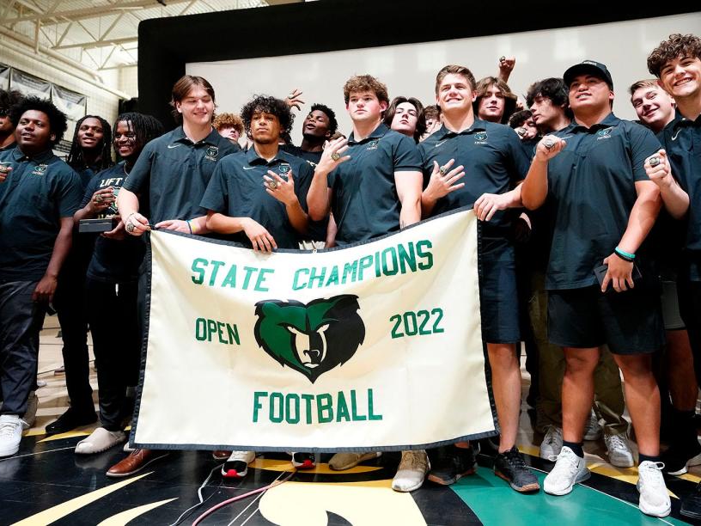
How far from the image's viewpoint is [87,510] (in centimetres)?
217

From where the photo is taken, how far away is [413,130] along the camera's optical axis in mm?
3390

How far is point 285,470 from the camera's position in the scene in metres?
2.54

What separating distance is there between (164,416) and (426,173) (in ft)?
6.00

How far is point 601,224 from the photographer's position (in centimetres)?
216

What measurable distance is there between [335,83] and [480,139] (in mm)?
4293

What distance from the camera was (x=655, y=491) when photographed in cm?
199

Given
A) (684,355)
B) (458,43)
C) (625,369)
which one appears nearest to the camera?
(625,369)

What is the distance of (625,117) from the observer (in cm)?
538

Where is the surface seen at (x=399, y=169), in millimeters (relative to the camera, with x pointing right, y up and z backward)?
(249, 476, -2456)

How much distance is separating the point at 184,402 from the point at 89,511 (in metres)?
0.57

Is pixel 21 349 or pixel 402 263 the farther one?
pixel 21 349

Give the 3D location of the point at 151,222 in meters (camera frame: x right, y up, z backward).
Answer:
(-1.13, 0.23, -2.79)

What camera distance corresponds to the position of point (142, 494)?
7.57 ft

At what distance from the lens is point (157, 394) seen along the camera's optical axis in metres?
2.47

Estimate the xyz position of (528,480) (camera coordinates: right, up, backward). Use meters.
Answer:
(0.82, -1.00, -2.19)

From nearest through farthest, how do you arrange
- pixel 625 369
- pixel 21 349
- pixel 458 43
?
pixel 625 369
pixel 21 349
pixel 458 43

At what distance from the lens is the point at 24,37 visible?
12.2m

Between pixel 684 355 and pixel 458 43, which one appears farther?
pixel 458 43

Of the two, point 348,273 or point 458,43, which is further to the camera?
point 458,43

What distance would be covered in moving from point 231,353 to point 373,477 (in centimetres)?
94

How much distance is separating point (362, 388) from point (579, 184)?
1407 mm

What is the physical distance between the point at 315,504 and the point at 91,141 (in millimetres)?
3005
